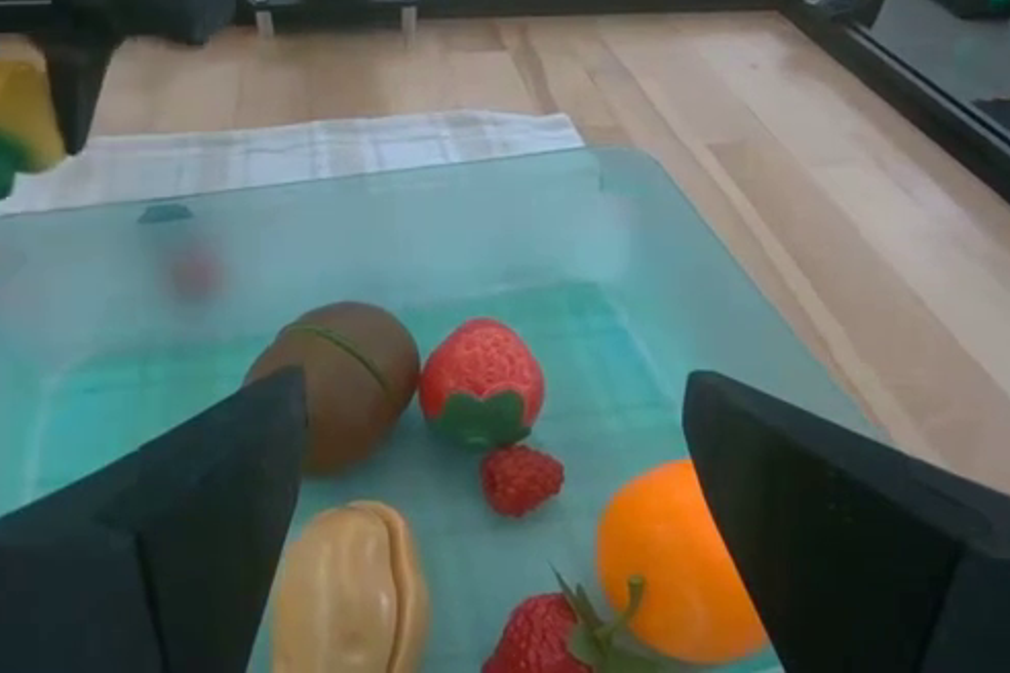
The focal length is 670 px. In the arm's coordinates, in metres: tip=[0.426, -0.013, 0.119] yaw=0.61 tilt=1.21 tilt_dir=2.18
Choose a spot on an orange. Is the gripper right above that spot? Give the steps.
Orange: pixel (678, 548)
Going straight down, the gripper lands: below the picture
Error right in the picture: about 0.056 m
Error up in the picture: about 0.018 m
Picture right, in the arm's axes = (cos(yaw), sin(yaw)) = (cos(0.61), sin(0.61)) = (0.820, 0.573)
Picture up, in the arm's axes = (-sin(yaw), cos(yaw)) = (-0.573, 0.820)
Move = error right * picture right + error up * picture up = 0.056 * (0.820, 0.573) + 0.018 * (-0.573, 0.820) = (0.036, 0.047) m
Target = tip + move = (0.426, -0.013) + (0.036, 0.047) = (0.462, 0.034) m
Distance to move = sqrt(0.036^2 + 0.047^2) = 0.059 m
Lined up (within 0.02 m)? 0.059 >= 0.02, so no
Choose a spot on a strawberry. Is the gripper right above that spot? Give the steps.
Strawberry: pixel (481, 390)
Going straight down, the gripper lands: below the picture
Error right in the picture: about 0.007 m
Error up in the picture: about 0.072 m
Picture right, in the arm's axes = (cos(yaw), sin(yaw)) = (cos(0.61), sin(0.61)) = (0.820, 0.573)
Picture up, in the arm's axes = (-sin(yaw), cos(yaw)) = (-0.573, 0.820)
Move = error right * picture right + error up * picture up = 0.007 * (0.820, 0.573) + 0.072 * (-0.573, 0.820) = (-0.036, 0.063) m
Target = tip + move = (0.426, -0.013) + (-0.036, 0.063) = (0.390, 0.050) m
Distance to move = sqrt((-0.036)^2 + 0.063^2) = 0.073 m
Lined up (within 0.02 m)? 0.073 >= 0.02, so no
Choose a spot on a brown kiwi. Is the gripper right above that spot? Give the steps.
Brown kiwi: pixel (335, 380)
Going straight down, the gripper lands: below the picture
Error right in the picture: about -0.039 m
Error up in the picture: about 0.073 m
Picture right, in the arm's axes = (cos(yaw), sin(yaw)) = (cos(0.61), sin(0.61)) = (0.820, 0.573)
Picture up, in the arm's axes = (-sin(yaw), cos(yaw)) = (-0.573, 0.820)
Move = error right * picture right + error up * picture up = -0.039 * (0.820, 0.573) + 0.073 * (-0.573, 0.820) = (-0.074, 0.038) m
Target = tip + move = (0.426, -0.013) + (-0.074, 0.038) = (0.352, 0.025) m
Distance to move = sqrt((-0.074)^2 + 0.038^2) = 0.083 m
Lined up (within 0.02 m)? 0.083 >= 0.02, so no
